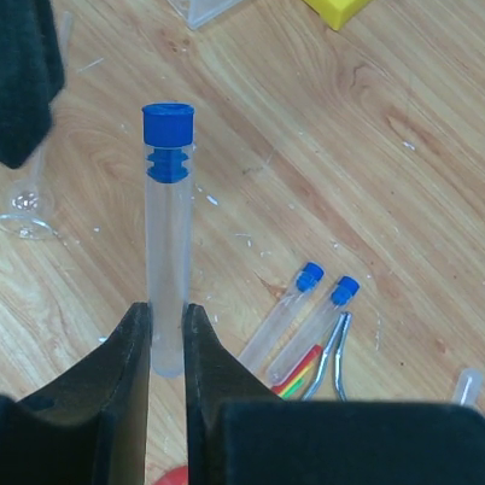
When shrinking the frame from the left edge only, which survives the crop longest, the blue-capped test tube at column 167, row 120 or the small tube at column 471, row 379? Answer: The small tube.
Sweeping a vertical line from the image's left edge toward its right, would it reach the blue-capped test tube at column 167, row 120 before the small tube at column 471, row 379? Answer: Yes.
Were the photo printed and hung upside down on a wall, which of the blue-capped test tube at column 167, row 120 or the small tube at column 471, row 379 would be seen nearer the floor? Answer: The blue-capped test tube.
